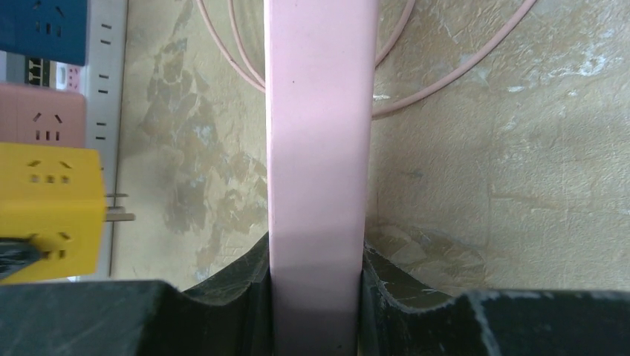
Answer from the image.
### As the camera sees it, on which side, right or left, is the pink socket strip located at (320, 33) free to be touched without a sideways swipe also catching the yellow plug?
right

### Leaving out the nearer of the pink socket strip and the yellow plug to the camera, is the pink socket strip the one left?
no

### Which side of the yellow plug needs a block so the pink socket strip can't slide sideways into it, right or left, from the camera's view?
right

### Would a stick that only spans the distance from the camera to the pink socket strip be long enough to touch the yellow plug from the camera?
no

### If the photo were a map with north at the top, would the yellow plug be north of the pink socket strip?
no

